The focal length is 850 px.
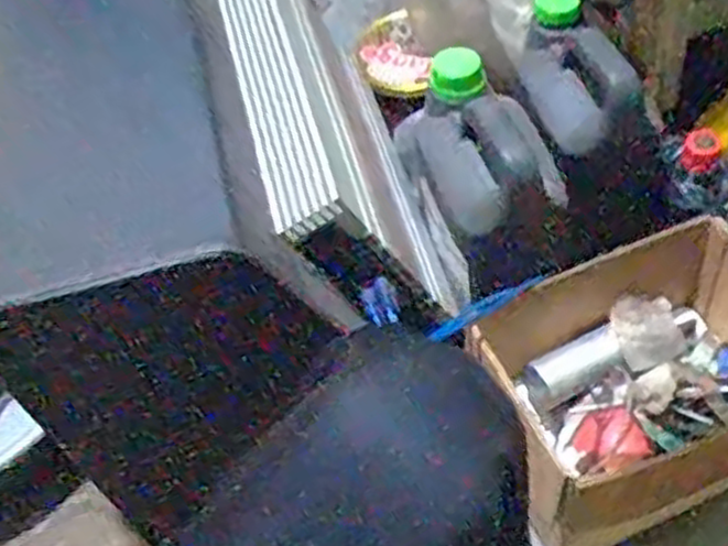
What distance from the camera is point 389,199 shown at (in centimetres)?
74.1

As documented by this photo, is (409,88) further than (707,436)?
Yes

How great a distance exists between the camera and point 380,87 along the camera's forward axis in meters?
1.084

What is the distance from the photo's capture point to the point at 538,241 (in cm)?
78.5

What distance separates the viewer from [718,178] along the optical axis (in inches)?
32.61

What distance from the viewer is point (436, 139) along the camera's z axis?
2.657ft

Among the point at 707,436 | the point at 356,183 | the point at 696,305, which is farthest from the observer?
the point at 696,305

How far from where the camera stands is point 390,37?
109.6 cm

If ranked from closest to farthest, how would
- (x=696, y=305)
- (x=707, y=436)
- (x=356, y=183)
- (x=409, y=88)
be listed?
(x=356, y=183)
(x=707, y=436)
(x=696, y=305)
(x=409, y=88)

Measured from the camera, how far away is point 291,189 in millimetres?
675

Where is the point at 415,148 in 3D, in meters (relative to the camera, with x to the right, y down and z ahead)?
(0.053, -0.124, 0.857)

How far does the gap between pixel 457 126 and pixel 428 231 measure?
11.0 centimetres

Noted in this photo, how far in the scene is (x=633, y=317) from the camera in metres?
0.836

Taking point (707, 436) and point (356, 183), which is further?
point (707, 436)

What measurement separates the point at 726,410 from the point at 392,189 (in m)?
0.372

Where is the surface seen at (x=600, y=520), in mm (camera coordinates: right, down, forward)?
(223, 234, 773)

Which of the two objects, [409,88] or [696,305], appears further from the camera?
[409,88]

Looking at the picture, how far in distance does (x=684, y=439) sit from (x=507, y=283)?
22.3 cm

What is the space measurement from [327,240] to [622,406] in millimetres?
312

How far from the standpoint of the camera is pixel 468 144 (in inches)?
30.87

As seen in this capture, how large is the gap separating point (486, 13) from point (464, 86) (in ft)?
0.609

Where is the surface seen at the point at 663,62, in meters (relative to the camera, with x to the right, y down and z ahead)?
(0.296, -0.209, 0.820)

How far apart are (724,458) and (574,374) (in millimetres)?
162
